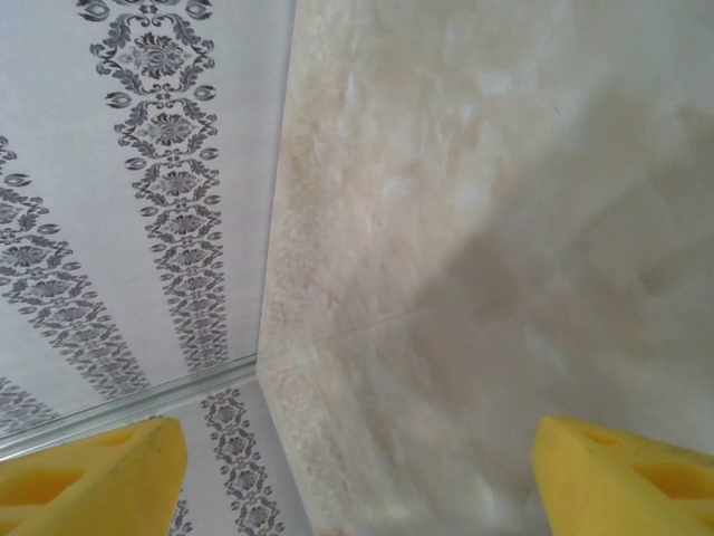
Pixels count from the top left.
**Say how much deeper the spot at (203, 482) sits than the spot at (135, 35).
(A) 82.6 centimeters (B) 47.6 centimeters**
B

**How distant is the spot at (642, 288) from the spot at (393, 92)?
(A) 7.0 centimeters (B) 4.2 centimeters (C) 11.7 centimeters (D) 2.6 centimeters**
C

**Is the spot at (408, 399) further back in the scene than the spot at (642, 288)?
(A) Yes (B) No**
A

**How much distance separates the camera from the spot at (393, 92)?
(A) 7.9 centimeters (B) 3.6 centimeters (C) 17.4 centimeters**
C

